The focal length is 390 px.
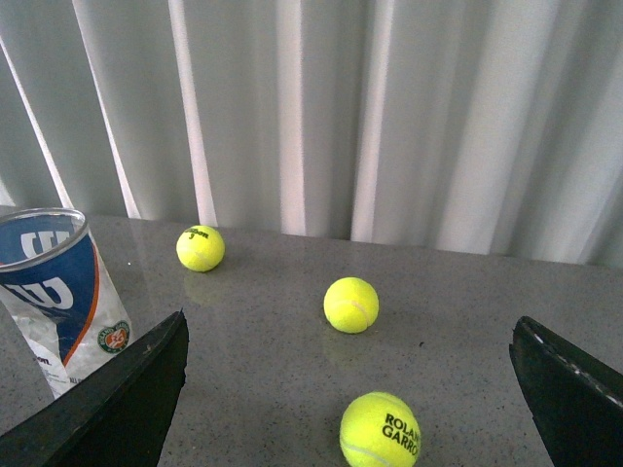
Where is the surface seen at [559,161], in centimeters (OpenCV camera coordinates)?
(38.4, -11.9, 59.7)

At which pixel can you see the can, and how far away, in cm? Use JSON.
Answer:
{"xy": [61, 293], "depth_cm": 26.9}

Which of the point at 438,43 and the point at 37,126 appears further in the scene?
the point at 37,126

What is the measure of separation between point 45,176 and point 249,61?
18.56 inches

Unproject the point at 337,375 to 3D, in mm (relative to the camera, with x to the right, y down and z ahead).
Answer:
(28, 152, 430)

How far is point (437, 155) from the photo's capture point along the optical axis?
0.62 m

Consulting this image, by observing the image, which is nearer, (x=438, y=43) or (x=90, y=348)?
(x=90, y=348)

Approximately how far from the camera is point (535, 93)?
545 mm

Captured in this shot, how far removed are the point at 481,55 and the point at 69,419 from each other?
0.60 m

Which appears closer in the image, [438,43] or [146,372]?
[146,372]

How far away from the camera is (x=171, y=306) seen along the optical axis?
0.53 metres

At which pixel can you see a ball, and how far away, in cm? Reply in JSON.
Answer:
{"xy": [380, 430], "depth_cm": 29.9}

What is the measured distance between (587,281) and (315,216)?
0.44m

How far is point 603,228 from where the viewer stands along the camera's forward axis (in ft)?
2.05

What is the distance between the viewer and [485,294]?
0.56m

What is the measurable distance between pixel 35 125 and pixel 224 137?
32.6 centimetres

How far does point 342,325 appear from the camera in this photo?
0.47 meters

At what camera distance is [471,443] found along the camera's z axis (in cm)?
36.4

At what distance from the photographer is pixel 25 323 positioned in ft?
0.90
